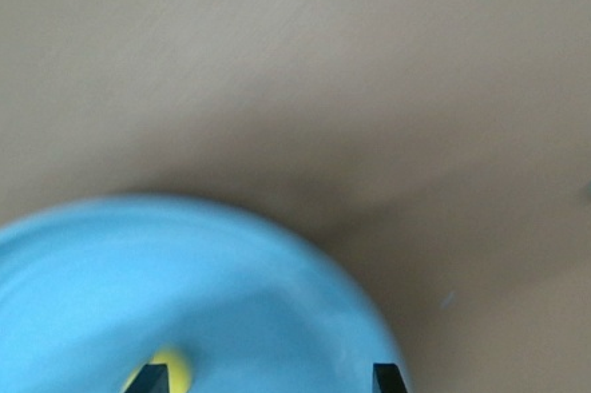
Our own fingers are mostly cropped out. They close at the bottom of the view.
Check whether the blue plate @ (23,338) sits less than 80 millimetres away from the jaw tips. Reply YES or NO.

NO

